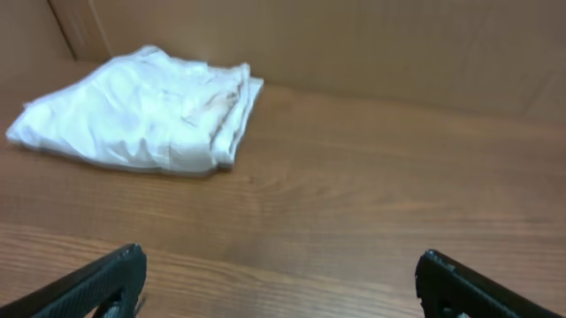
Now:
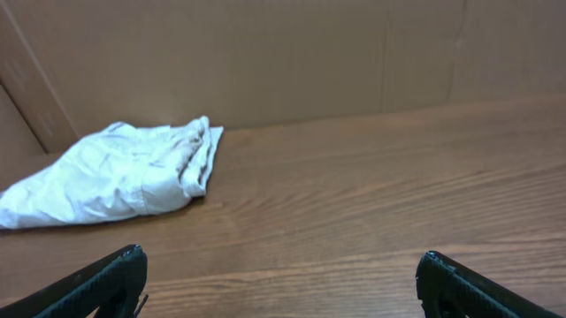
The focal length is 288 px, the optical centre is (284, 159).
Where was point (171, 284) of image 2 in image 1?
[184, 261]
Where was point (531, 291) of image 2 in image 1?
out of view
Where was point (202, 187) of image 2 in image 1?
[231, 156]
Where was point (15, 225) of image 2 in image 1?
[37, 145]
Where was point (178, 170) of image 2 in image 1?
[210, 134]
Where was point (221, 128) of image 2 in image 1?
[261, 81]
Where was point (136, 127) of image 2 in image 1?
[171, 57]
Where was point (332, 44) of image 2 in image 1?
[413, 18]
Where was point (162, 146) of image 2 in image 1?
[196, 90]
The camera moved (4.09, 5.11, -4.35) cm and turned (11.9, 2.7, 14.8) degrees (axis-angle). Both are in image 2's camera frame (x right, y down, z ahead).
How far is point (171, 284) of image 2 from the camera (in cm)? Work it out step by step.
Match in image 1: (184, 261)
Lens distortion: small
Without the rotation = (184, 261) rotated by (-11.9, -2.7, -14.8) degrees = (198, 365)
Parallax in y = 365 - 284 = 81 px
Pixels from centre = 365 - 159 = 206 px
Depth = (focal length * move down - pixels from centre * move ahead) / parallax = (288 * 5.11 - 206 * (-4.35)) / 81 = (1471.68 - (-896.1)) / 81 = 2367.78 / 81 = 29.2 cm
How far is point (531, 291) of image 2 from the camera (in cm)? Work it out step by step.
Match in image 1: out of view, so can't triangulate
Depth ~ 24.6 cm
